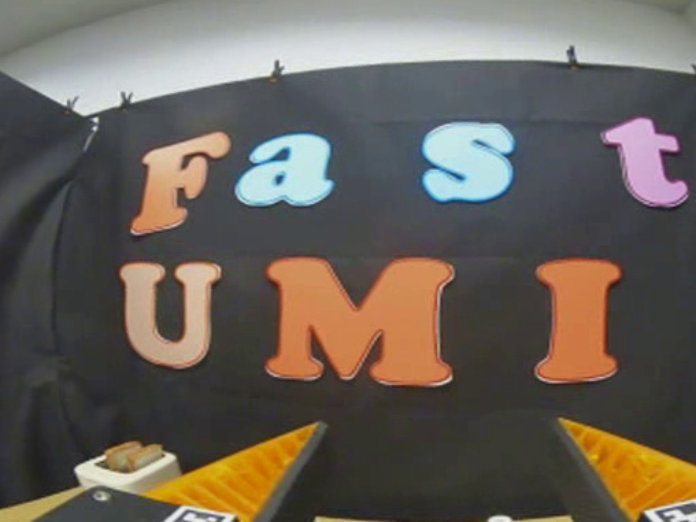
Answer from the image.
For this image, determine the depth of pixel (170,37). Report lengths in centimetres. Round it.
around 183 centimetres

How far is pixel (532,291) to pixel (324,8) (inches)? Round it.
around 73 inches

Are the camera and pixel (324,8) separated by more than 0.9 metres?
yes

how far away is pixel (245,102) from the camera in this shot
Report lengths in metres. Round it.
around 1.03 metres

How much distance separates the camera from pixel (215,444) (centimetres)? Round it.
around 83 centimetres

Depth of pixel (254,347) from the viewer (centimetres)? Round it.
around 86 centimetres

